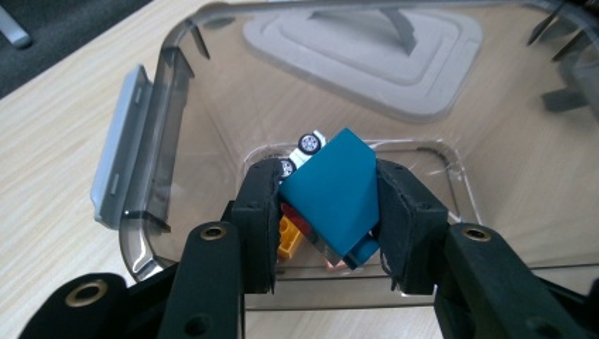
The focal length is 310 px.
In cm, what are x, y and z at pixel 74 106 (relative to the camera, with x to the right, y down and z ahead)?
(-23.2, -6.5, 31.3)

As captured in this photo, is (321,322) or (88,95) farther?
(88,95)

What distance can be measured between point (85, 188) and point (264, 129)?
168 mm

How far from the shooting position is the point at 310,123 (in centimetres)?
28.5

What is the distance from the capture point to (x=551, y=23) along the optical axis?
0.181 m

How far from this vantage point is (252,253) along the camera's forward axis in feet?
0.256

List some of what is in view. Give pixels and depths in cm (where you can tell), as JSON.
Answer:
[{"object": "orange brick", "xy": [287, 239], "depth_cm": 22.7}, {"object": "blue block", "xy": [332, 194], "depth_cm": 10.4}, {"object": "toy car", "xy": [303, 151]}]

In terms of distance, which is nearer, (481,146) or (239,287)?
(239,287)

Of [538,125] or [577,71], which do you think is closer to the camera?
[577,71]

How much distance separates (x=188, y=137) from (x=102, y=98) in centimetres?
21.2

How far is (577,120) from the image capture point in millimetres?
173

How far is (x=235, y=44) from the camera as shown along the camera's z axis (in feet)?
0.630

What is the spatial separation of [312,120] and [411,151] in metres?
0.095

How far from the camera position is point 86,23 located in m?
1.338

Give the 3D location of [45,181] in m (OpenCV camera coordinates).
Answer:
(-0.229, 0.011, 0.274)

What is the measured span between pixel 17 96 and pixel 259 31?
0.304m

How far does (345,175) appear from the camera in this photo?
0.357ft

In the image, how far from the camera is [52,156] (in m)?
0.286
